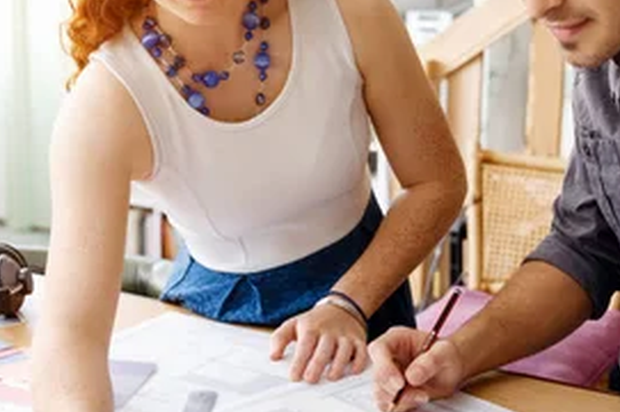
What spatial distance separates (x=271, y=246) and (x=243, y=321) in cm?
11

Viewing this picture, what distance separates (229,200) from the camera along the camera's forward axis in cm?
145

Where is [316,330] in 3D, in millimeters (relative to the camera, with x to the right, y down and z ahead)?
(8, 144, 1277)

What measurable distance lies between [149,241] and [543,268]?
290 cm

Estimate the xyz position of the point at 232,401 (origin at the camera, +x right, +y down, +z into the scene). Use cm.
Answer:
(-8, 21, 118)

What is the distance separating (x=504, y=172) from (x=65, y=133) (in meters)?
1.35

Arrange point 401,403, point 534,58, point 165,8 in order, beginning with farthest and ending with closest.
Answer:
1. point 534,58
2. point 165,8
3. point 401,403

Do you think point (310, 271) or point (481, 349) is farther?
point (310, 271)

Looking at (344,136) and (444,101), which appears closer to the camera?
(344,136)

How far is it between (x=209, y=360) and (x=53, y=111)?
12.5 ft

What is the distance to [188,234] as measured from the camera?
1542 millimetres

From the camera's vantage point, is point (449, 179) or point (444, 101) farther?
point (444, 101)

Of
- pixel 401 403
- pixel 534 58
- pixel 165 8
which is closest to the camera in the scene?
pixel 401 403

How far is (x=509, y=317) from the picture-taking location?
128cm

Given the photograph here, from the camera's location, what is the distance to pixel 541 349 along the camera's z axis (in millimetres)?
1308

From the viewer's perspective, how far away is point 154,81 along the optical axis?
1.37m

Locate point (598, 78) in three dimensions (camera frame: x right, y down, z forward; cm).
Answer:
(34, -15, 129)

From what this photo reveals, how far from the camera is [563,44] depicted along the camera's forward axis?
3.70ft

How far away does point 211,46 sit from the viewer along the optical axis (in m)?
1.45

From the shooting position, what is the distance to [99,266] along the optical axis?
1245 mm

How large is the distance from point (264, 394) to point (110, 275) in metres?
0.22

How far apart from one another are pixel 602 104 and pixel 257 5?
19.3 inches

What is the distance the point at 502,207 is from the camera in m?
2.47
